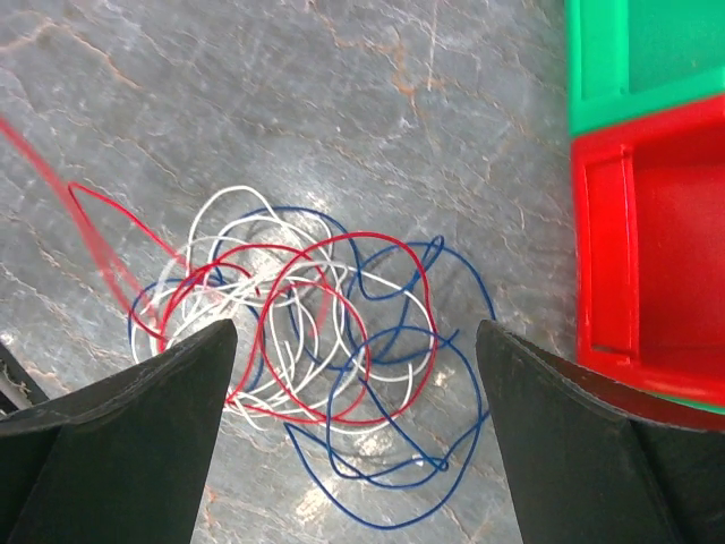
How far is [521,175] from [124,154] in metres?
0.244

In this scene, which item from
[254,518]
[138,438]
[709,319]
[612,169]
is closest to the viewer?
[138,438]

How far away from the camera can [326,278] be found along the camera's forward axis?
0.860ft

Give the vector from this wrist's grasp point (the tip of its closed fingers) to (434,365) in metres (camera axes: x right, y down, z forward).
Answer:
(0.044, 0.032, 0.106)

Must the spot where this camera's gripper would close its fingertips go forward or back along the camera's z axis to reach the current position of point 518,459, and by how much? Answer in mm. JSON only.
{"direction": "back", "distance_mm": 36}

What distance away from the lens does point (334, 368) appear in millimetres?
261

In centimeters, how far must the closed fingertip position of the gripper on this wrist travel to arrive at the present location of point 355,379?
11.9

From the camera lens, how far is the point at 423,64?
0.843 feet

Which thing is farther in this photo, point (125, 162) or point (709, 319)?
point (125, 162)

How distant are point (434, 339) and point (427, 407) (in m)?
0.040

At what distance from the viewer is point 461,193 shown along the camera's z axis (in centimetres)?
25.4

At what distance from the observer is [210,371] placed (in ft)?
0.413

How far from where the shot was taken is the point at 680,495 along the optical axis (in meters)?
0.058

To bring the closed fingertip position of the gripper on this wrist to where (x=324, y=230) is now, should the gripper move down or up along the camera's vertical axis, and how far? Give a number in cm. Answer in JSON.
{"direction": "up", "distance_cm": 4.6}

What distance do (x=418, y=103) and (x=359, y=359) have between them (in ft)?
0.503

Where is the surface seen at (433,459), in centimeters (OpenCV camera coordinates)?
(4.2, 10.8, 25.5)

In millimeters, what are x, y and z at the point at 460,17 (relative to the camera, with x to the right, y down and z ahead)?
(58, -148, 255)

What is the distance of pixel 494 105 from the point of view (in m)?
0.252

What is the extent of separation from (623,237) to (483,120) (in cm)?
10.1

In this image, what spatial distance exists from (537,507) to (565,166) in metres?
0.200

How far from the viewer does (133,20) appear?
27.8cm

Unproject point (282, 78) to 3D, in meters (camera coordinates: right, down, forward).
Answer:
(-0.047, -0.117, 0.267)

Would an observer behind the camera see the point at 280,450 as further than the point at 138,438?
Yes

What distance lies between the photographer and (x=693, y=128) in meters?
0.176

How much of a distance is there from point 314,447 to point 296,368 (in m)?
0.048

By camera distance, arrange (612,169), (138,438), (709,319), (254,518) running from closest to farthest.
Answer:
(138,438) → (612,169) → (709,319) → (254,518)

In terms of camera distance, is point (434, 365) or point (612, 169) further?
point (434, 365)
